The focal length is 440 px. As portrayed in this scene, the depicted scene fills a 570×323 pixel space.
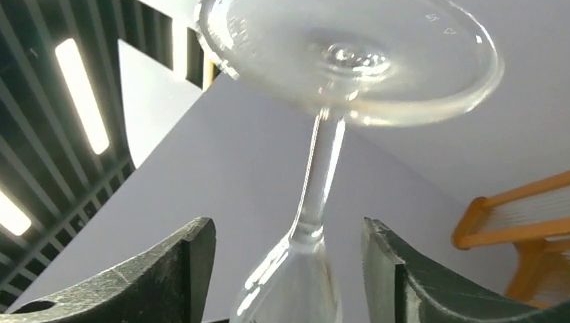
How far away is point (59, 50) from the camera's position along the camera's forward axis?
251.1 cm

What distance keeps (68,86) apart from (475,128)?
258.5cm

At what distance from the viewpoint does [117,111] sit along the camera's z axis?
3214mm

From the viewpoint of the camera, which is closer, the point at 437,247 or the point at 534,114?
the point at 534,114

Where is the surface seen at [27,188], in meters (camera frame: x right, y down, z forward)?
(-1.649, 0.175, 2.833)

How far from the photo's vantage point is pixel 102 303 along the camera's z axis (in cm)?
7.9

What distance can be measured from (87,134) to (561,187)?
3.061m

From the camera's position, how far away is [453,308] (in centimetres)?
6.8

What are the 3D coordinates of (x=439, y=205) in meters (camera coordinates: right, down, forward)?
(0.332, 0.095, 0.915)

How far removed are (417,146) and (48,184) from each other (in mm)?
2848

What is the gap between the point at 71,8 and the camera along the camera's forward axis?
2455mm

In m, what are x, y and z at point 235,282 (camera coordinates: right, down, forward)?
(-0.091, 0.223, 0.796)

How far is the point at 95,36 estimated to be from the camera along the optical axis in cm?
269.1

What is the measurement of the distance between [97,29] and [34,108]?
59.2 cm

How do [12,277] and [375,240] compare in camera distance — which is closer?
[375,240]

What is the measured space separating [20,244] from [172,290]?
3.529 metres

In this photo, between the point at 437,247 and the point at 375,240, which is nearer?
the point at 375,240

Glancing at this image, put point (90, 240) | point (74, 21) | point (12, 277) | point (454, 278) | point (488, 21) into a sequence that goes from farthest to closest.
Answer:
point (12, 277)
point (74, 21)
point (90, 240)
point (488, 21)
point (454, 278)

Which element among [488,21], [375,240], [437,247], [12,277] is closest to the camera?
[375,240]

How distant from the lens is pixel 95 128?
3105mm

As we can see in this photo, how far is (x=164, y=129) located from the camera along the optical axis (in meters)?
1.272

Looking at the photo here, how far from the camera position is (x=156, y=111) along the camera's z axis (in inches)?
49.01

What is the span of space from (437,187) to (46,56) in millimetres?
2335
